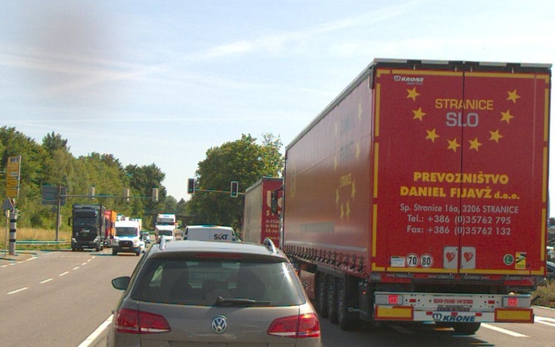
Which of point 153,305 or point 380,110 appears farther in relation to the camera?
point 380,110

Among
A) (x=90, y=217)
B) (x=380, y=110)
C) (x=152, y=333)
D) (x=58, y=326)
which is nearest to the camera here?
(x=152, y=333)

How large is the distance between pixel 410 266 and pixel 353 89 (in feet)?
11.2

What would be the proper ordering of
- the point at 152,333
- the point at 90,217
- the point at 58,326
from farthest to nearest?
the point at 90,217
the point at 58,326
the point at 152,333

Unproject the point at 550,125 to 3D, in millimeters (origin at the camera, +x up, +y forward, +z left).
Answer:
(635, 13385, -3886)

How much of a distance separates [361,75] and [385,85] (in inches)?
53.0

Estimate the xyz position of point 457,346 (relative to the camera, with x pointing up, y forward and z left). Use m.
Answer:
(-2.44, 13.73, -2.68)

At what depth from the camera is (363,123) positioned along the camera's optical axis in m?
14.1

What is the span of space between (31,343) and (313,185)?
8.83m

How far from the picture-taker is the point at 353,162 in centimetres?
1507

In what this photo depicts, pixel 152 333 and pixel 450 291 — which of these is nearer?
pixel 152 333

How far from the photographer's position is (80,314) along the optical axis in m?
17.7

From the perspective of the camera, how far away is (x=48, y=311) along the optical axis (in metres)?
18.3

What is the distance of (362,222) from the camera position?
1416cm

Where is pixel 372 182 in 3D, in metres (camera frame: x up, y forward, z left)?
(-0.13, 13.27, -1.35)

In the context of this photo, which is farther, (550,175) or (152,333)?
(550,175)

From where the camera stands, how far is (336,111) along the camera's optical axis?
17.3m

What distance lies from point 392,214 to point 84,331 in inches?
206

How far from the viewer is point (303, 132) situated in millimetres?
22568

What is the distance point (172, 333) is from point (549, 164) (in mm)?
8025

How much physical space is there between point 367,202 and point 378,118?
240 cm

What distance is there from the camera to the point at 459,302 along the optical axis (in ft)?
43.8

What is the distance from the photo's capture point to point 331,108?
17.6 meters
